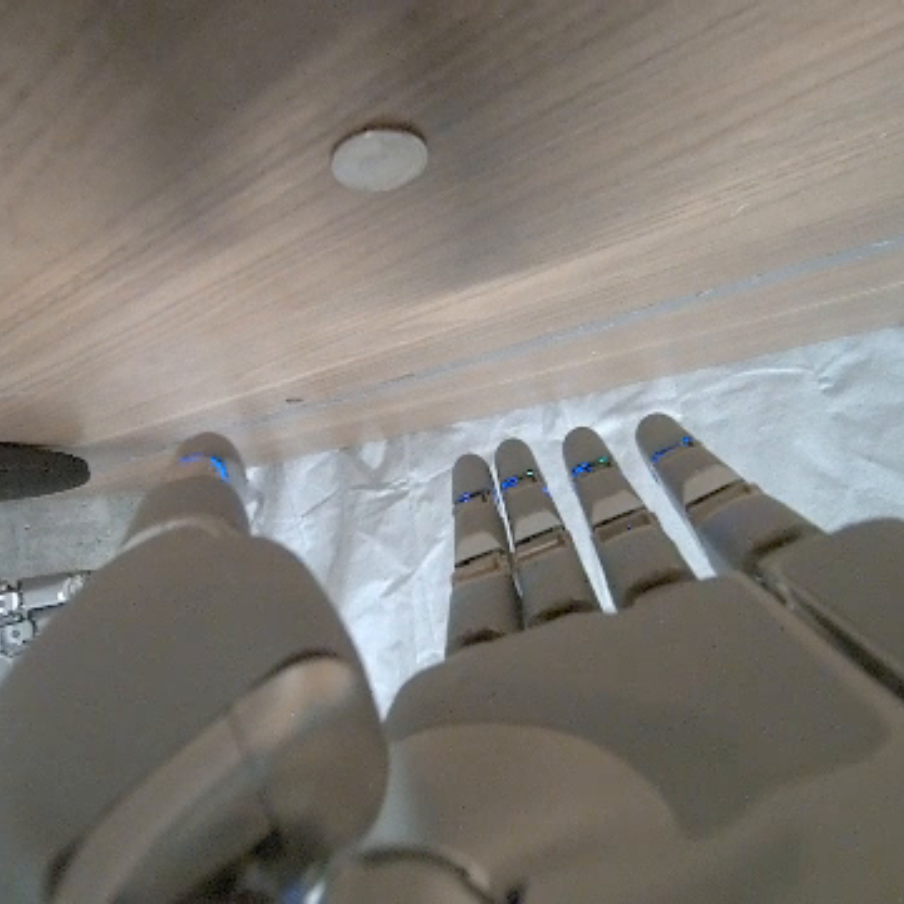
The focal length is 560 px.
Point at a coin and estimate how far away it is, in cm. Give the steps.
Position in the image: (377, 159)
Edges: (332, 160), (425, 160)
Apparent span = 425 - 332 = 93 px
Physical span ≈ 2.4 cm
Distance from the camera = focal length * physical span / apparent span = 560 * 2.4 / 93 = 14.5 cm
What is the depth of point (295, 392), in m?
0.39
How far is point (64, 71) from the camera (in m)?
0.10
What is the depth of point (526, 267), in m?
0.23
